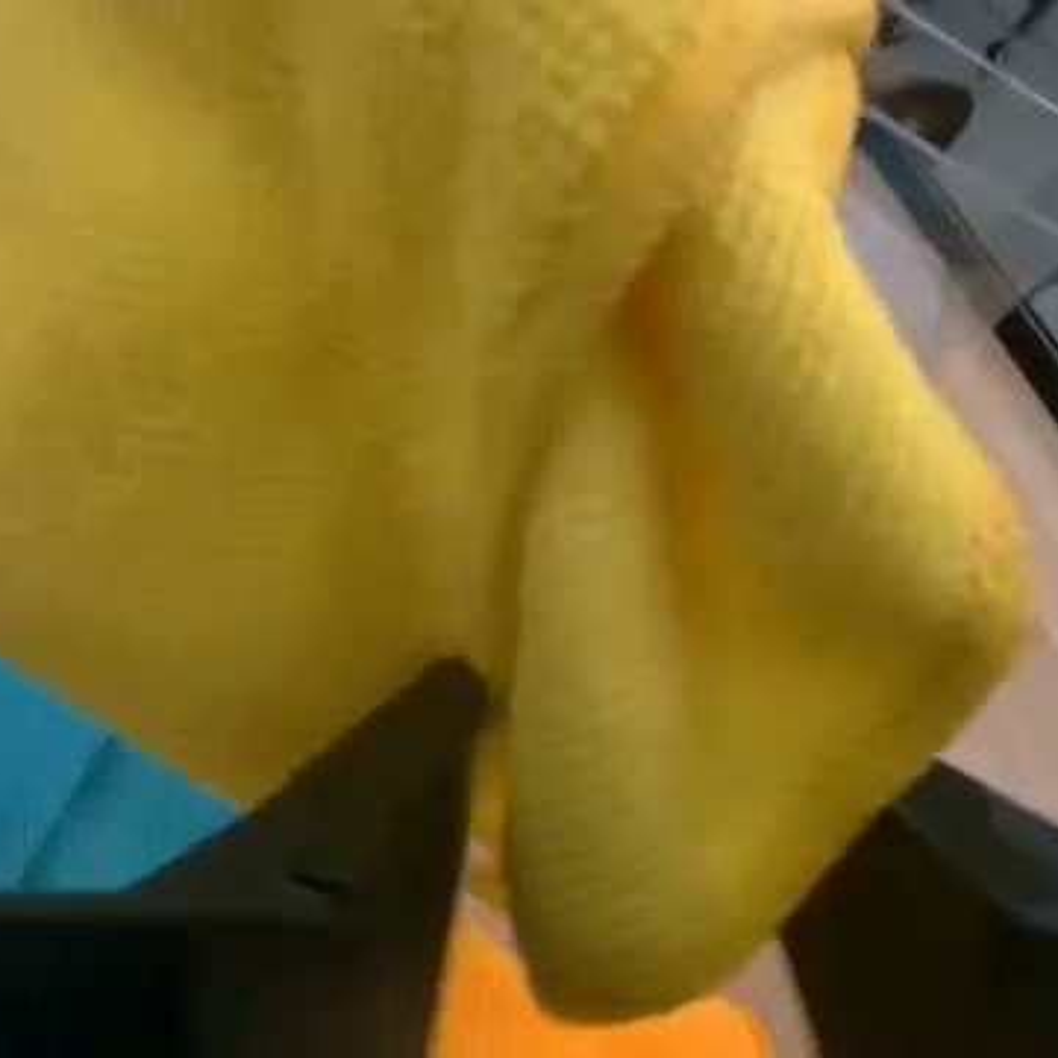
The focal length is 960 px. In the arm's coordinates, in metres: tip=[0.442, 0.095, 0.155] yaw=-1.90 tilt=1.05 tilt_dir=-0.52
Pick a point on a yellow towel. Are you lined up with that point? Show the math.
Yellow towel: pixel (304, 351)
Spot straight below the gripper: (613, 696)
Offset right in the picture ≈ -0.041 m
Offset up in the picture ≈ 0.020 m
Picture right, in the arm's axes = (cos(yaw), sin(yaw)) = (cos(-1.90), sin(-1.90)) = (-0.323, -0.946)
Picture up, in the arm's axes = (-sin(yaw), cos(yaw)) = (0.946, -0.323)
Move = offset right × picture right + offset up × picture up = -0.041 × (-0.323, -0.946) + 0.020 × (0.946, -0.323) = (0.032, 0.032) m
Target = tip + move = (0.442, 0.095) + (0.032, 0.032) = (0.474, 0.127) m
Length of the move = √(0.032² + 0.032²) = 0.045 m
Lined up (within 0.02 m)? 0.045 ≥ 0.02, so no
